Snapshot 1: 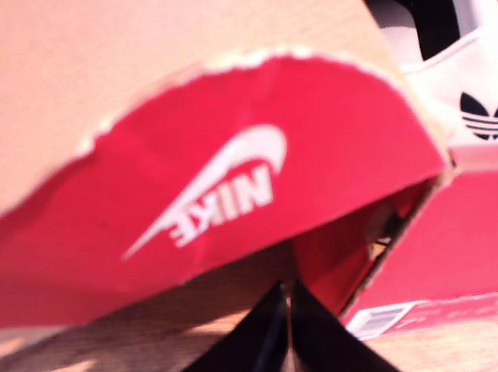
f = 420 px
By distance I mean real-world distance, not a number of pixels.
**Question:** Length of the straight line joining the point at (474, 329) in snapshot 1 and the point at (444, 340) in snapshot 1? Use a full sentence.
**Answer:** The distance from the point at (474, 329) in snapshot 1 to the point at (444, 340) in snapshot 1 is 1.4 cm.

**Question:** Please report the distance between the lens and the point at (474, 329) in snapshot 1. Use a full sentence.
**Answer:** In camera coordinates, the point at (474, 329) in snapshot 1 has a depth of 16.7 cm.

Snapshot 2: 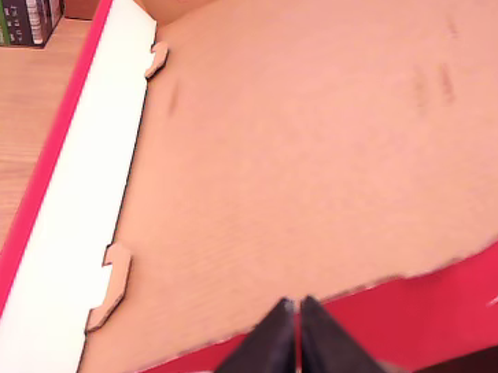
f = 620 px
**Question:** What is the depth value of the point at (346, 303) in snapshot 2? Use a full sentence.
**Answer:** Seen from the camera, the point at (346, 303) in snapshot 2 lies at a depth of 15.2 cm.

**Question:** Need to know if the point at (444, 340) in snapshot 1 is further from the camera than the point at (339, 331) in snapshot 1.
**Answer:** Yep

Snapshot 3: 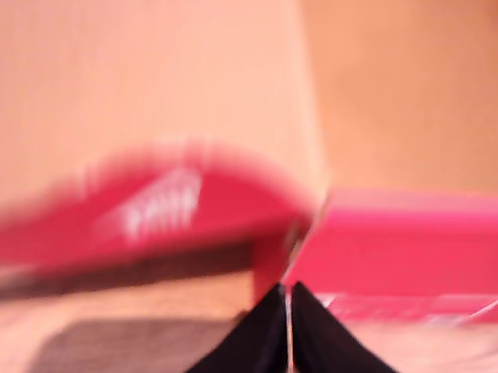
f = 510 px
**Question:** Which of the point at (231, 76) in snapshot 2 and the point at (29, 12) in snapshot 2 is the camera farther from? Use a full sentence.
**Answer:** Comparing the point at (231, 76) in snapshot 2 with the point at (29, 12) in snapshot 2, the object at greater depth is the point at (29, 12) in snapshot 2.

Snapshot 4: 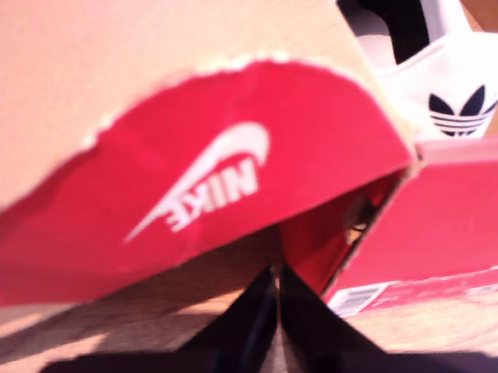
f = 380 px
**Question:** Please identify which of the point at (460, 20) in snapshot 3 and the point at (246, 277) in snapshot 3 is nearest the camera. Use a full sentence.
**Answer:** Of the point at (460, 20) in snapshot 3 and the point at (246, 277) in snapshot 3, the camera is closer to the point at (246, 277) in snapshot 3.

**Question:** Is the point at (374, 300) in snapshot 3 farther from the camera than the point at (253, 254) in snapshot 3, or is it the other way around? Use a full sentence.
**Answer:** Of the point at (374, 300) in snapshot 3 and the point at (253, 254) in snapshot 3, the one sitting further away is the point at (253, 254) in snapshot 3.

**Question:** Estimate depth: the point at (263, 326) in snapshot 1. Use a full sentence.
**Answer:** From where the picture was taken, the point at (263, 326) in snapshot 1 is about 9.8 cm away.

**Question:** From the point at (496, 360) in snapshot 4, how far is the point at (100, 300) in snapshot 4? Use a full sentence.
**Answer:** Measured point to point, the point at (496, 360) in snapshot 4 and the point at (100, 300) in snapshot 4 are 14.9 cm apart.

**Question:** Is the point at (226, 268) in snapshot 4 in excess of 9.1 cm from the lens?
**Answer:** Yep

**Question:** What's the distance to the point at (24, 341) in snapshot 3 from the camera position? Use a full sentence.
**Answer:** The point at (24, 341) in snapshot 3 has a depth from the camera of 20.8 cm.

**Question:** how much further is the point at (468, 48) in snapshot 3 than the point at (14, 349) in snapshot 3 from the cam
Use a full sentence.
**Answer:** Relative to the camera, the point at (468, 48) in snapshot 3 is deeper than the point at (14, 349) in snapshot 3 by 10.9 cm.

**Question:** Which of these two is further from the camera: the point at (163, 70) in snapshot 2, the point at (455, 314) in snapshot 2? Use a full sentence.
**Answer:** Of the point at (163, 70) in snapshot 2 and the point at (455, 314) in snapshot 2, the camera is farther from the point at (163, 70) in snapshot 2.

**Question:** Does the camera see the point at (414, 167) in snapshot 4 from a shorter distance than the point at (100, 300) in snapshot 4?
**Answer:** Yep

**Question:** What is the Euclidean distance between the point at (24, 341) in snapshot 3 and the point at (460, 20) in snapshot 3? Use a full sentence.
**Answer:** As the crow flies, the point at (24, 341) in snapshot 3 to the point at (460, 20) in snapshot 3 is 30.5 cm.

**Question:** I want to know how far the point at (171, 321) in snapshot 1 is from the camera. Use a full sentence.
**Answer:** The z-distance from the camera to the point at (171, 321) in snapshot 1 is 16.6 cm.

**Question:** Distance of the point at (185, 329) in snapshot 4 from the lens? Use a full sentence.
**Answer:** The depth at the point at (185, 329) in snapshot 4 is 16.0 cm.

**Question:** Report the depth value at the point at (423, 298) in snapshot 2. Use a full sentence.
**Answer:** The estimated depth of the point at (423, 298) in snapshot 2 from the camera is 15.0 cm.

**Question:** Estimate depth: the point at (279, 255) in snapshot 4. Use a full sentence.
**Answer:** The camera is separated from the point at (279, 255) in snapshot 4 by 18.4 cm.

